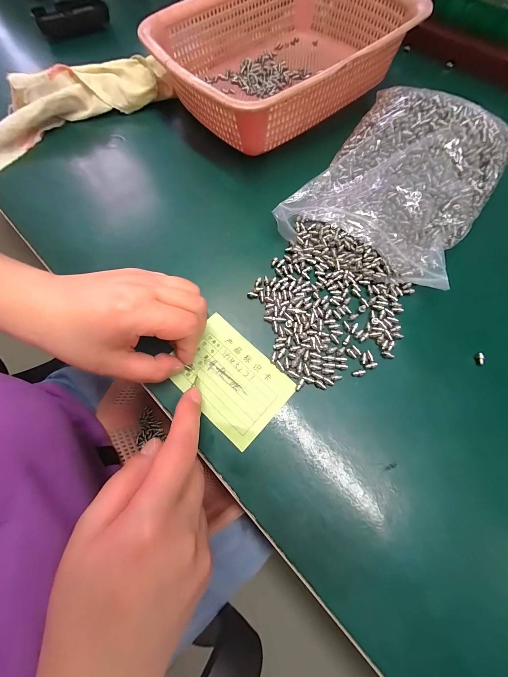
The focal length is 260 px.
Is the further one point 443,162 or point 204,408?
point 443,162

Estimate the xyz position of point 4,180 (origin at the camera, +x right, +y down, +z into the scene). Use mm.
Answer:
(-292, -186, 295)

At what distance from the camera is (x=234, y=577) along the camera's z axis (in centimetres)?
35.2

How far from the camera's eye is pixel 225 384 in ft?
0.705

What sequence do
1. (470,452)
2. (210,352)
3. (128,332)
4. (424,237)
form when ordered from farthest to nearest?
1. (470,452)
2. (424,237)
3. (210,352)
4. (128,332)

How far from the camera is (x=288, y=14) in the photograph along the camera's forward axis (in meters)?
0.356

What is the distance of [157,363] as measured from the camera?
0.650ft

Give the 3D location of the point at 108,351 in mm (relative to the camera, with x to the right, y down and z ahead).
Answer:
(-97, 7, 175)

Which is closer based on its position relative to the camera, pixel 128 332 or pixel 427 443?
pixel 128 332

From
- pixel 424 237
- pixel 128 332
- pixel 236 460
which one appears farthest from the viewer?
pixel 424 237

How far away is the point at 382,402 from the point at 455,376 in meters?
0.259

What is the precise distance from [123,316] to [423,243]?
27.4 cm

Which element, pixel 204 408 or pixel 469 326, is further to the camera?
pixel 469 326

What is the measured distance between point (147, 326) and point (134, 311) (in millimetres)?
12

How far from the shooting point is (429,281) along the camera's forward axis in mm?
236

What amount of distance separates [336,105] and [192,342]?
1.121 ft

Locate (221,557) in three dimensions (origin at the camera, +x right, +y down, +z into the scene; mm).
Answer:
(-41, 262, 339)

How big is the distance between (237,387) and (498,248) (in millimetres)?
1146

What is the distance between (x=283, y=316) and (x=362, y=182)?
16.9cm

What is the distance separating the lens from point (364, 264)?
0.818ft

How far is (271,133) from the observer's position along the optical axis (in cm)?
27.5

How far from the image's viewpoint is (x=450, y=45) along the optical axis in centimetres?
35.5

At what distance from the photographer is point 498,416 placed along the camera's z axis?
824 mm
